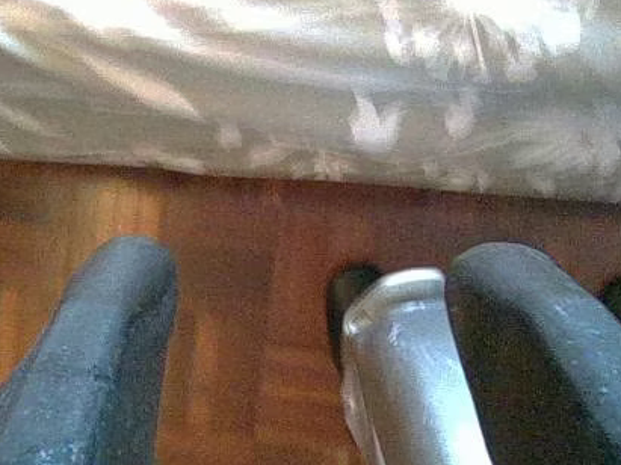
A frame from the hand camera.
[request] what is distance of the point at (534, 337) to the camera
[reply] 77 mm
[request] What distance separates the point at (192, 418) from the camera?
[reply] 686 mm
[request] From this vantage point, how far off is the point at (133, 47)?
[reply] 271 mm
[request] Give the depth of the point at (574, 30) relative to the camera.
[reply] 260 mm
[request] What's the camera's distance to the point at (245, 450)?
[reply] 683 mm
